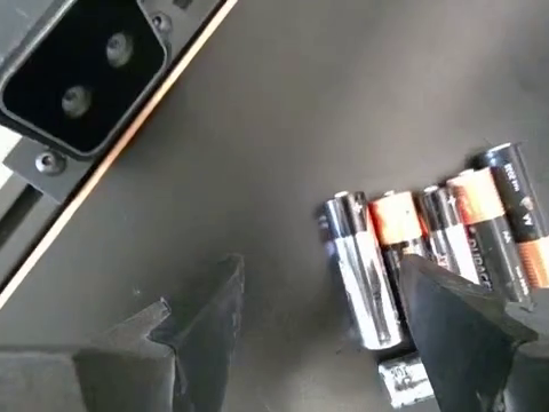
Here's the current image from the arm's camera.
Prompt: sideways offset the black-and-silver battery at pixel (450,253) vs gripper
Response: The side offset from the fingertips to the black-and-silver battery at pixel (450,253) works out to 4 centimetres to the right.

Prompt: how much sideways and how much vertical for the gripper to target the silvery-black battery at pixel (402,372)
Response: Before approaching the silvery-black battery at pixel (402,372), the arm must first move 2 centimetres to the right and 3 centimetres down.

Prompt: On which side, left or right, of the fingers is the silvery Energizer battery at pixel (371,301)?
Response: To line up with the silvery Energizer battery at pixel (371,301), the gripper must shift right.

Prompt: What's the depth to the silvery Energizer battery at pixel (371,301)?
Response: The range from the camera to the silvery Energizer battery at pixel (371,301) is 11 centimetres.

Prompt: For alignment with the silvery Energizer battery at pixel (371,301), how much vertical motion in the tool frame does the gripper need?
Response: According to the wrist camera, the silvery Energizer battery at pixel (371,301) sits relative to the claw's center line at 1 centimetre down.

